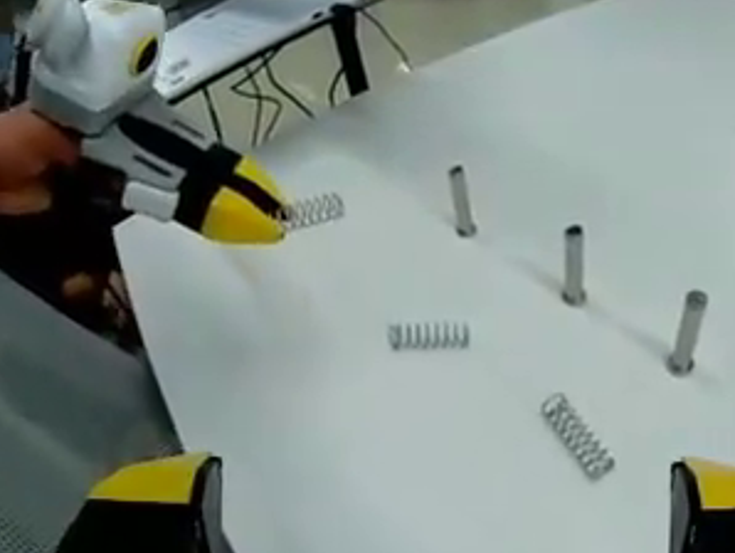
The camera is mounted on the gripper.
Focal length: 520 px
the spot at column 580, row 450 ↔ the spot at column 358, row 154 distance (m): 0.40
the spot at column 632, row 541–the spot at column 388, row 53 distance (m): 3.46
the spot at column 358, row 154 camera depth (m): 0.55
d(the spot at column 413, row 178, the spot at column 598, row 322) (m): 0.24
